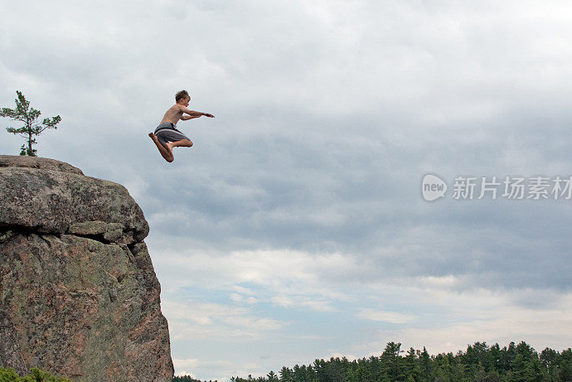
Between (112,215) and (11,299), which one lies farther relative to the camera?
(112,215)

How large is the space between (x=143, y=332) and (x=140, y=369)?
4.55 feet

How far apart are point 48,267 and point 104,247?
2.31 metres

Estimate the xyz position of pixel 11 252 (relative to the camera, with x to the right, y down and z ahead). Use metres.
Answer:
(-9.72, 2.16, 19.22)

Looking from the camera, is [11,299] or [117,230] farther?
[117,230]

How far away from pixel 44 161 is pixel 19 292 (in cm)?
648

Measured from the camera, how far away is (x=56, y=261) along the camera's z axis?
20.1 m

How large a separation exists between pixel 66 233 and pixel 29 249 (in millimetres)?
1599

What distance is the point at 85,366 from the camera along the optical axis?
19.9m

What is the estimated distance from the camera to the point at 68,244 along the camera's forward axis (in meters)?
20.5

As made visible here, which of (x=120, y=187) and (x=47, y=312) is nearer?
(x=47, y=312)

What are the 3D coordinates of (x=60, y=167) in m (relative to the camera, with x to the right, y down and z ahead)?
(-9.74, -1.00, 23.45)

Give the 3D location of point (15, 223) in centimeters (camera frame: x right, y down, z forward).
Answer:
(-959, 114, 1927)

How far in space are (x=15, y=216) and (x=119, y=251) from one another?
14.1 feet

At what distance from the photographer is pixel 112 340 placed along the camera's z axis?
2077 cm

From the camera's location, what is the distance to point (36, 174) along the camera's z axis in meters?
20.4

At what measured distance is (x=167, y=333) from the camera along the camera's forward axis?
75.4 feet

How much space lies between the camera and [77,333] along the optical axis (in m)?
19.9

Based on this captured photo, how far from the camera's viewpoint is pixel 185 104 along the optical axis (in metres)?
21.0

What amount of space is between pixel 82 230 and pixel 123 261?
2.06 meters

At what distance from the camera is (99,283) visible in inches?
825
